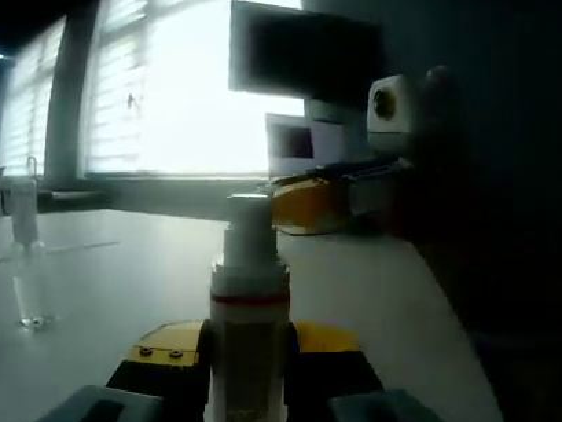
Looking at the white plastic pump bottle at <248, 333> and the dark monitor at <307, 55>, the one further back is the dark monitor.
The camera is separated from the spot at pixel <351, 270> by 0.415 metres.
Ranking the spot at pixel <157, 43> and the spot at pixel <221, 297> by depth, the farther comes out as the spot at pixel <157, 43>.
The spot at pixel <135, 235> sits 0.605 metres from the camera.
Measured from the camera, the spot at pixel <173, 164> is 1.528 metres away.
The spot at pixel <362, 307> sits 0.278 metres from the camera.
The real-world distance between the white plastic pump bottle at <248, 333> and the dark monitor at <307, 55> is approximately 1.028 metres.
